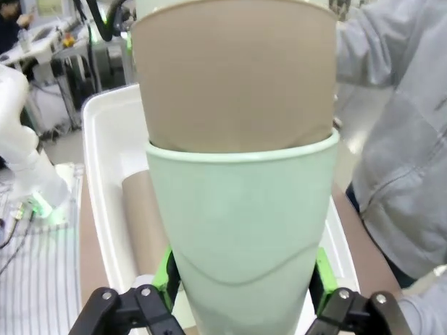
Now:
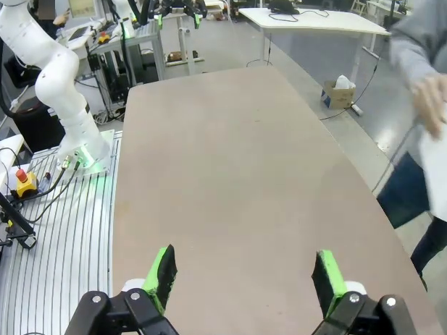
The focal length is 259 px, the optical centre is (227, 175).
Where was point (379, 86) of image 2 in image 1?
[358, 96]
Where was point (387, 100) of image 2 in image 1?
[366, 111]
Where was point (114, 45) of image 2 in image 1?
[79, 49]
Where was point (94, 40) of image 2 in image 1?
[59, 41]
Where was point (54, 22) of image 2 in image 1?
[18, 21]
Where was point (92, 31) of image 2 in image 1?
[57, 32]
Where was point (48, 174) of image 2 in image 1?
[1, 220]
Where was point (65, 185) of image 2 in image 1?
[22, 237]
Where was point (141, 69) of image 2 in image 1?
[108, 73]
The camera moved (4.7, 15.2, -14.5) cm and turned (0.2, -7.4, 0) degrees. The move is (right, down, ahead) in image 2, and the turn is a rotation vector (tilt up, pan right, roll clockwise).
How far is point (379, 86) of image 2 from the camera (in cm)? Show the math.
In image 1: (358, 96)
Lens distortion: too large to triangulate
Depth by eye ≈ 273.6 cm
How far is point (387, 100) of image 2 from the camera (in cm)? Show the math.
In image 1: (366, 111)
Lens distortion: too large to triangulate
Depth by eye ≈ 251.4 cm
